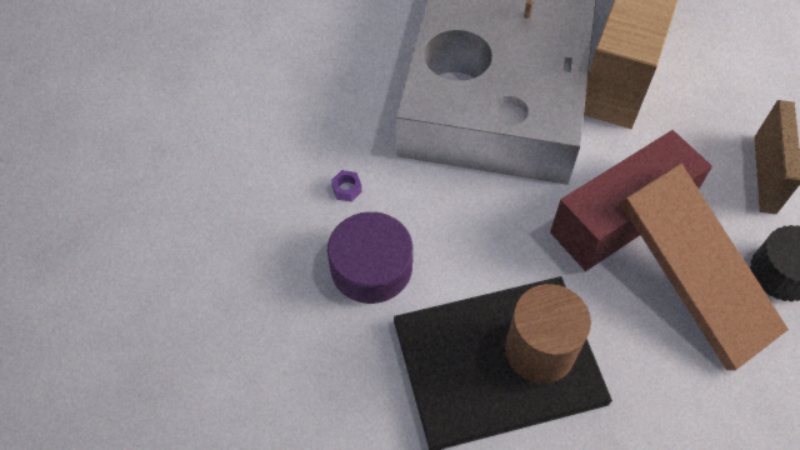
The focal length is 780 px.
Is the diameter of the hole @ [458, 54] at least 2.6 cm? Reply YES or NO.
YES

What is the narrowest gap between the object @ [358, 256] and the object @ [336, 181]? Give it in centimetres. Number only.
2.2

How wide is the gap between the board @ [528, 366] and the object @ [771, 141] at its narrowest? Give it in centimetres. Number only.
13.1

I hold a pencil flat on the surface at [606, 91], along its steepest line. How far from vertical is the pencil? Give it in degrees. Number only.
0

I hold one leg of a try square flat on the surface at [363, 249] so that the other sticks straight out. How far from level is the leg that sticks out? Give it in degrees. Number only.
90

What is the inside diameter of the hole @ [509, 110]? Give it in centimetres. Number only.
2.1

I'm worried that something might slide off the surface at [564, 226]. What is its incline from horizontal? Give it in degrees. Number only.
90

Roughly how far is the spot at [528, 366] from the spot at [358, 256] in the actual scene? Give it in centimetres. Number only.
10.7

